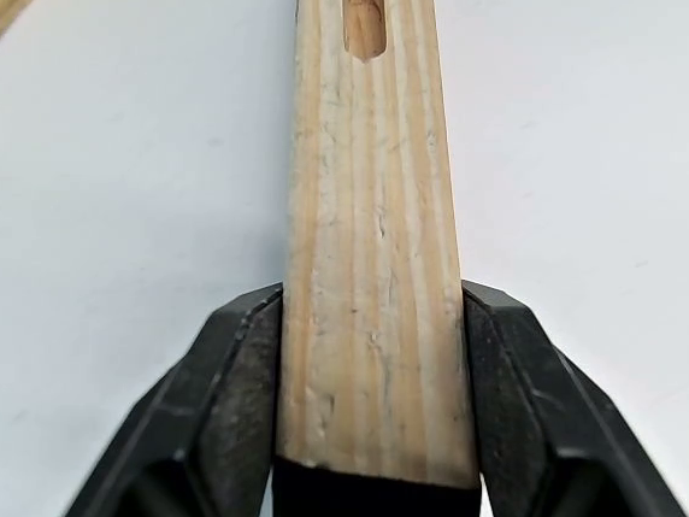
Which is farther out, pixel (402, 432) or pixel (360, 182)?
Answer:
Pixel (360, 182).
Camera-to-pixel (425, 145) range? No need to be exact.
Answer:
9cm.
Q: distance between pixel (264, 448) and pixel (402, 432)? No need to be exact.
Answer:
3cm.
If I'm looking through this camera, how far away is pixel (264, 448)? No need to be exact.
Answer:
7cm.
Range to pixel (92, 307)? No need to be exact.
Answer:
10cm.
